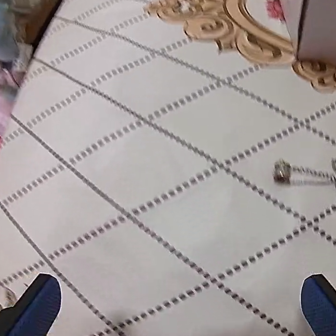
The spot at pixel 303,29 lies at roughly 0.17 meters from the camera.
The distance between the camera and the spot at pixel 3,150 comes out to 0.22 meters.
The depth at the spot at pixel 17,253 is 0.18 meters.
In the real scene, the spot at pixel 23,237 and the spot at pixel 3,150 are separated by 0.08 meters, point to point.
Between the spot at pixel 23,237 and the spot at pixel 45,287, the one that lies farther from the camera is the spot at pixel 23,237.
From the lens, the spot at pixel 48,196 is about 0.19 meters away.
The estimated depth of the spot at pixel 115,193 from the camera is 0.18 meters.
